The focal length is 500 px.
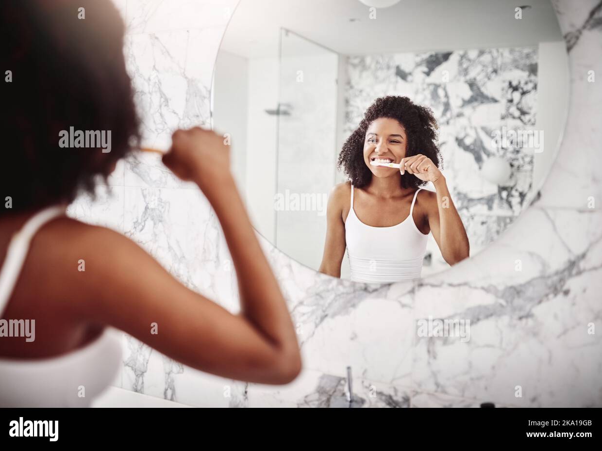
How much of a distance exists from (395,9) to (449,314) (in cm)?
61

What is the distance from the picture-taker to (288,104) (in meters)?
1.05

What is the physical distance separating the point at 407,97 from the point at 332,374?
0.60 m

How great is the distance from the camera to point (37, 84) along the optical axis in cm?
79

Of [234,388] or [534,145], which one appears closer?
[534,145]

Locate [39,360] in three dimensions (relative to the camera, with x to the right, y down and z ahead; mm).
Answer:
(-403, 208, 770)

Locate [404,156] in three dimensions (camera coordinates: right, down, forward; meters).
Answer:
(0.20, -0.14, 0.99)

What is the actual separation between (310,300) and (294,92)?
1.46 feet

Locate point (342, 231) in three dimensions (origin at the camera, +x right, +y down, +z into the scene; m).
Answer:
(0.09, 0.01, 1.04)

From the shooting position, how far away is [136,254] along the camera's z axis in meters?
0.69

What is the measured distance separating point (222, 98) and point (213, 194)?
43 cm

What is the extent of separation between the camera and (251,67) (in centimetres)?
108

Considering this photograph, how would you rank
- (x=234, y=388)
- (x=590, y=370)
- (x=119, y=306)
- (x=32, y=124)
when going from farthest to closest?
(x=234, y=388) → (x=590, y=370) → (x=32, y=124) → (x=119, y=306)

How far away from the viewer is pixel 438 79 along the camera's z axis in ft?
3.12

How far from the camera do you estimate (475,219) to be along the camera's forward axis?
0.96 metres

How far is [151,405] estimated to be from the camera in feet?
4.02

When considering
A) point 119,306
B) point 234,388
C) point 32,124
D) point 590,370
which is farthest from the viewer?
point 234,388

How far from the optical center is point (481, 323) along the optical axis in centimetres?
99

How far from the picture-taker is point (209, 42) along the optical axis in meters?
1.14

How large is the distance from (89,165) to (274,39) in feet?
1.50

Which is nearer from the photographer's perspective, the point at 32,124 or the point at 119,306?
the point at 119,306

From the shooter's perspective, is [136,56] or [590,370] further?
[136,56]

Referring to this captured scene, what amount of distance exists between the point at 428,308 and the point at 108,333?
0.60m
